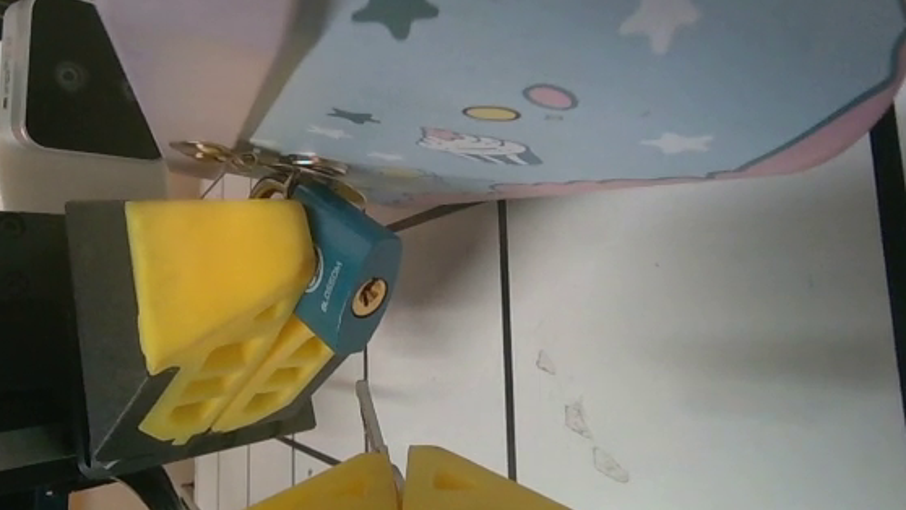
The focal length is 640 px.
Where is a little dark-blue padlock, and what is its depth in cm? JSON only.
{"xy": [341, 307], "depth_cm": 11.5}
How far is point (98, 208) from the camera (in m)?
0.136
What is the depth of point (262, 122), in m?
0.094
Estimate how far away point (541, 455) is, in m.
0.168
